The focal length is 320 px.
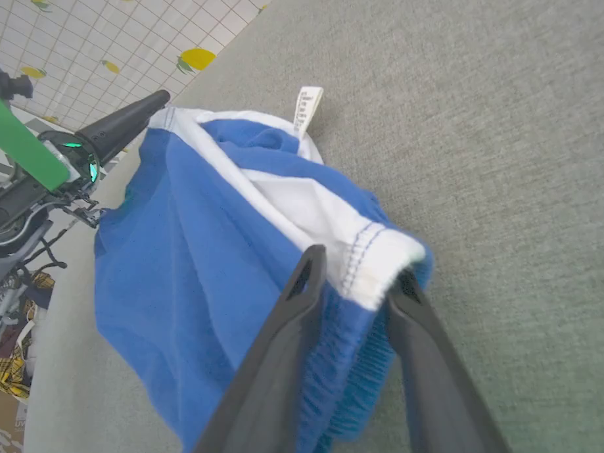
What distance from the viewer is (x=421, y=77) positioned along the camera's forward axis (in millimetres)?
137

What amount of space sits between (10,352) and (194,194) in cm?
157.5

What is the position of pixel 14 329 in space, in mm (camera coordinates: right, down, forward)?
(-1077, 386, 1311)

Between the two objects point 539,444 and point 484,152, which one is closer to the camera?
point 539,444

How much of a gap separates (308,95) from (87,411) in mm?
337

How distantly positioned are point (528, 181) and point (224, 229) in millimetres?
130

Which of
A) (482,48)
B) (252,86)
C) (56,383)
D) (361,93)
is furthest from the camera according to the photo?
(56,383)

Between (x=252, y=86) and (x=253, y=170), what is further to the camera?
(x=252, y=86)

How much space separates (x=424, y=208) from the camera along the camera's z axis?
12.0cm

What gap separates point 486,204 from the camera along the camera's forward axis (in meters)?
0.104

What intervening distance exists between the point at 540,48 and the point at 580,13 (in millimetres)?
16

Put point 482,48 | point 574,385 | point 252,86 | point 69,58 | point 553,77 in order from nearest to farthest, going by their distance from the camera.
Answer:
1. point 574,385
2. point 553,77
3. point 482,48
4. point 252,86
5. point 69,58

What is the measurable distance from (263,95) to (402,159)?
0.139 metres

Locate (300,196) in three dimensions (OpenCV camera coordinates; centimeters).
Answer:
(0.0, -1.3, 13.6)

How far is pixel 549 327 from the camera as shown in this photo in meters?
0.085

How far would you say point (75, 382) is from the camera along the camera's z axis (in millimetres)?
350

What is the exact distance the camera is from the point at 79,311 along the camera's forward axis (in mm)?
400

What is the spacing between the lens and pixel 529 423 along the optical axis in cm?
8.4

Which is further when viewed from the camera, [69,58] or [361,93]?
[69,58]

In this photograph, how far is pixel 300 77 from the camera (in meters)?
0.206

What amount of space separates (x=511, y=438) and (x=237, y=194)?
0.140 metres

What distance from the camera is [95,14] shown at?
80.1 cm

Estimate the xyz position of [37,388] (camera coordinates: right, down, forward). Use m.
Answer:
(-0.356, 0.219, 0.468)
